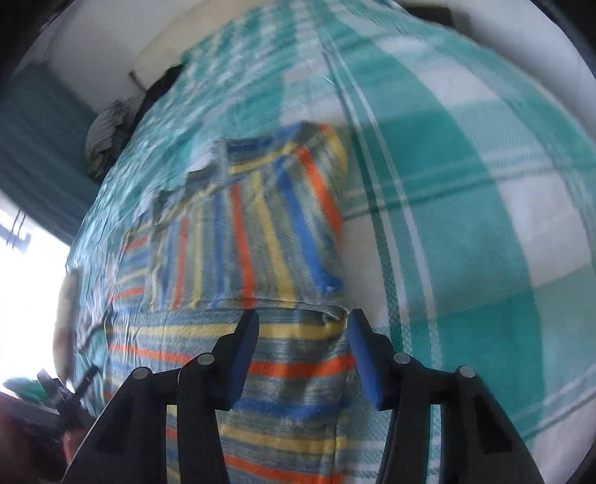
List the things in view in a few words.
Striped garment, checked bedspread, bed, black gripper fingers, curtain
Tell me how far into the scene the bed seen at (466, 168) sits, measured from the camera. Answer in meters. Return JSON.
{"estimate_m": 0.118}
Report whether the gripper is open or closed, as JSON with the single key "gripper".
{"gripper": "open"}
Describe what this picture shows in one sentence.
A black two-fingered gripper is held over a striped, partly folded garment lying on a bed with a green and white checked cover.
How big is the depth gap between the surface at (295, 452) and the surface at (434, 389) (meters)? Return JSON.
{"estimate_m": 0.045}
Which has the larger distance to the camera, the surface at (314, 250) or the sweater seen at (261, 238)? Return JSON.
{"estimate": "sweater seen at (261, 238)"}
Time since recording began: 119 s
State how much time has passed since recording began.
119 s
